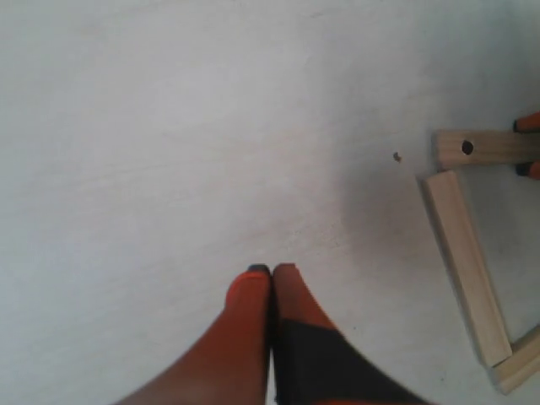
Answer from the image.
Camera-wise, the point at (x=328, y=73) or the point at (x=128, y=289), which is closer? point at (x=128, y=289)
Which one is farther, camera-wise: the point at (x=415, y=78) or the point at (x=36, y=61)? point at (x=415, y=78)
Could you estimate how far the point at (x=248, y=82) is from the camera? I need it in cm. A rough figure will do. 21
